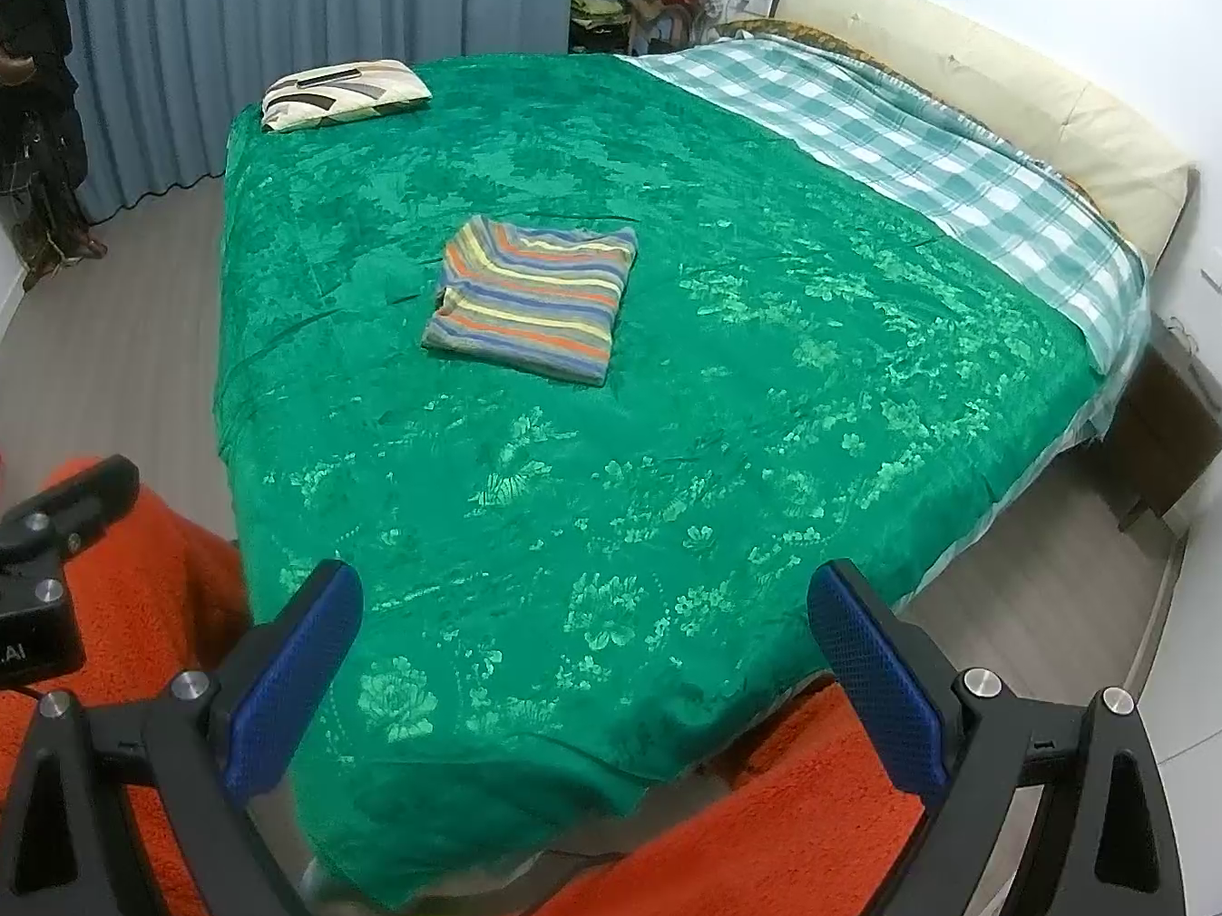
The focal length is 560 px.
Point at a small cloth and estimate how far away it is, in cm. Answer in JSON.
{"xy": [530, 301], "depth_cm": 60.4}
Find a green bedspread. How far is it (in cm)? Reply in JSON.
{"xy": [585, 570], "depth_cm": 38.6}
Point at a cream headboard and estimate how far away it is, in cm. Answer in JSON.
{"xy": [1004, 83], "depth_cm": 104.1}
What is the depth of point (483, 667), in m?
0.322
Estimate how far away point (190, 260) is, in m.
1.482
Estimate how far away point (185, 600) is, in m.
0.346
